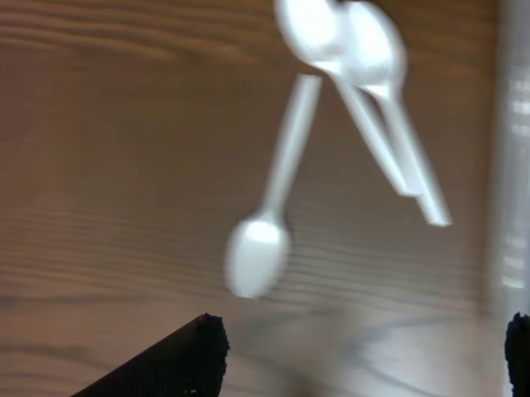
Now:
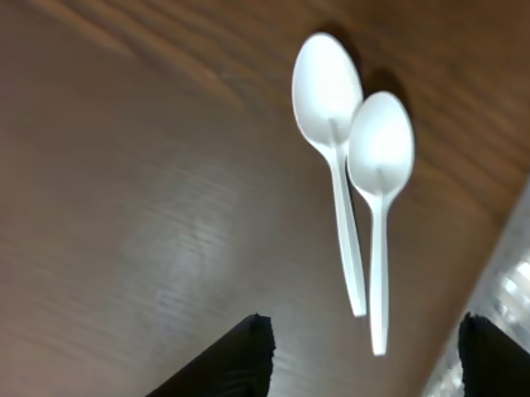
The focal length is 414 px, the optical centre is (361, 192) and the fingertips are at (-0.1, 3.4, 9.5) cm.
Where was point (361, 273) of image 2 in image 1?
[398, 158]
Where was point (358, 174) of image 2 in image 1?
[361, 74]
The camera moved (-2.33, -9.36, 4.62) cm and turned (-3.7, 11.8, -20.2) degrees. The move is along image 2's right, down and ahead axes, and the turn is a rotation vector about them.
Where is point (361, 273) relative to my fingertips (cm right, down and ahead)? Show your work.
In image 1: (398, 158)
Lens distortion: small
With the camera's turn undone = (398, 158) rotated by (3.7, -11.8, 20.2) degrees = (328, 131)
Shift in y = 131 - 273 = -142 px
Pixels from centre = 131 - 192 = -61 px
Depth = (focal length * move down - pixels from centre * move ahead) / shift = (414 * (-9.36) - (-61) * 4.62) / (-142) = (-3875.04 - (-281.82)) / (-142) = -3593.22 / (-142) = 25.3 cm
Right of the camera = (x - centre x) * depth / focal length = (361 - 361) * 25.3 / 414 = 0.0 cm
Down from the camera = (y - centre y) * depth / focal length = (273 - 192) * 25.3 / 414 = 5.0 cm
Offset = (right, down, depth) - fingertips = (0.0, 5.0, 25.3) - (-0.1, 3.4, 9.5) = (0.1, 1.6, 15.8) cm
Between the fingers? no
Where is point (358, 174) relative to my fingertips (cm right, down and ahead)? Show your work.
In image 1: (361, 74)
Lens distortion: small
With the camera's turn undone = (361, 74) rotated by (3.7, -11.8, 20.2) degrees = (323, 36)
Shift in y = 36 - 174 = -138 px
Pixels from centre = 36 - 192 = -156 px
Depth = (focal length * move down - pixels from centre * move ahead) / shift = (414 * (-9.36) - (-156) * 4.62) / (-138) = (-3875.04 - (-720.72)) / (-138) = -3154.32 / (-138) = 22.9 cm
Right of the camera = (x - centre x) * depth / focal length = (358 - 361) * 22.9 / 414 = -0.2 cm
Down from the camera = (y - centre y) * depth / focal length = (174 - 192) * 22.9 / 414 = -1.0 cm
Offset = (right, down, depth) - fingertips = (-0.2, -1.0, 22.9) - (-0.1, 3.4, 9.5) = (-0.1, -4.4, 13.4) cm
Between the fingers? no
